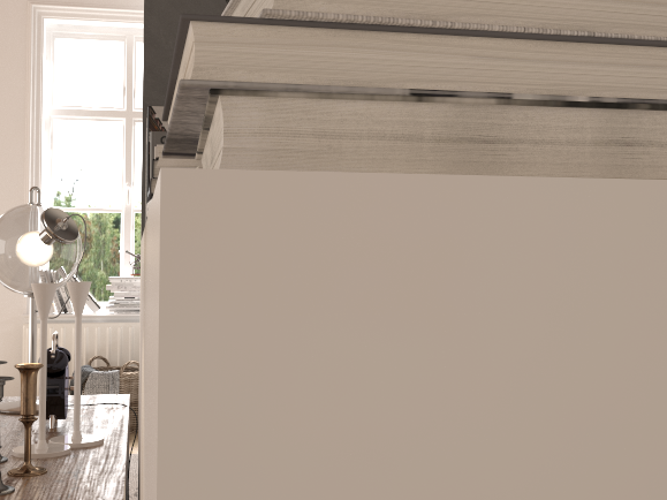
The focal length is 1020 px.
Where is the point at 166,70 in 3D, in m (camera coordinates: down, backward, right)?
(-0.41, -2.33, -0.38)

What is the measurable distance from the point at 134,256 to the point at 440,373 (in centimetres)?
635

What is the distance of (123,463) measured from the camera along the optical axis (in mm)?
1488

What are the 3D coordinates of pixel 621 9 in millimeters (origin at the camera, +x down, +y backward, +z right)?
(-85, -354, 101)

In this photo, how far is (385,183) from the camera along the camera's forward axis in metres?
0.31

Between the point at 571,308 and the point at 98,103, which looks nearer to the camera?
the point at 571,308

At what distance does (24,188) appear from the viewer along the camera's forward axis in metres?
6.38

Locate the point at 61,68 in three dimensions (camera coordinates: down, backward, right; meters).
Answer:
(-1.17, -6.62, -1.75)

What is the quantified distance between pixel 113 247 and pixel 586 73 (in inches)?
256

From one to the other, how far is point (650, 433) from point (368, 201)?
0.39ft

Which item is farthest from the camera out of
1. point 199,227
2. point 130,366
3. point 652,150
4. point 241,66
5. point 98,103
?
point 98,103

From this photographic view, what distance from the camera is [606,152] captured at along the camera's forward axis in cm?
35

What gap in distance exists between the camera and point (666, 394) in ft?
1.09

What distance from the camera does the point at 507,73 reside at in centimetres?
34

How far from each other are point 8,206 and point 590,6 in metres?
6.37

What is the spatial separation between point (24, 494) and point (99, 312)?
5.38m

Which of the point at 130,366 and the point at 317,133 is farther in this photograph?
the point at 130,366

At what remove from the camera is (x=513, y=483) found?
0.32 meters

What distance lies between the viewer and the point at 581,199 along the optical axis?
33 centimetres

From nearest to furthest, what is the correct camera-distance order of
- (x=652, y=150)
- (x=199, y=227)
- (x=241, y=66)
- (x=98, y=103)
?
1. (x=199, y=227)
2. (x=241, y=66)
3. (x=652, y=150)
4. (x=98, y=103)

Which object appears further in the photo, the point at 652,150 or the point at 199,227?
the point at 652,150

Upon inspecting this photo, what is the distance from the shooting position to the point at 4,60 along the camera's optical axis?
6357mm

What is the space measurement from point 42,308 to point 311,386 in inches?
52.1
